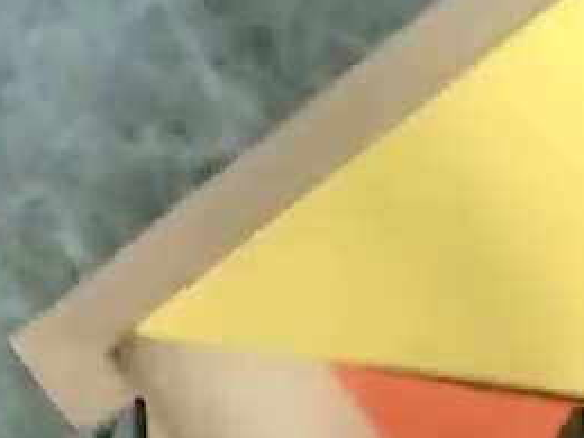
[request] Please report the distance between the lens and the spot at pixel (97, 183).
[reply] Depth: 5.6 inches.
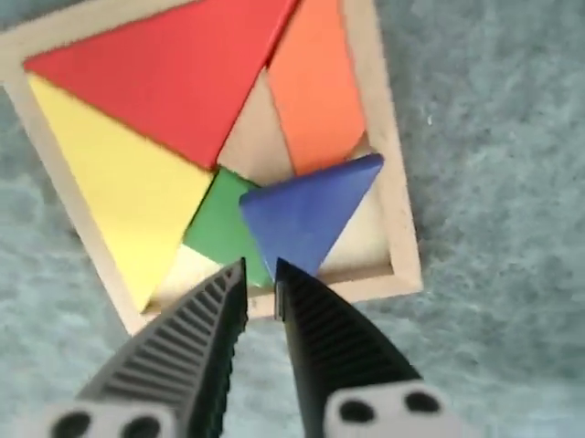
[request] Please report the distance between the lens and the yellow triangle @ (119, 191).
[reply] Depth: 5.5 inches.
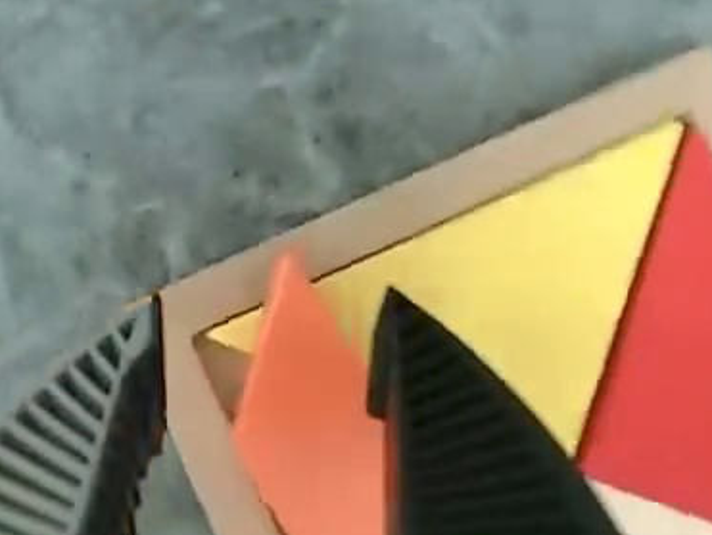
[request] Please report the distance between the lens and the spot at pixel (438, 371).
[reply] Depth: 4.5 inches.
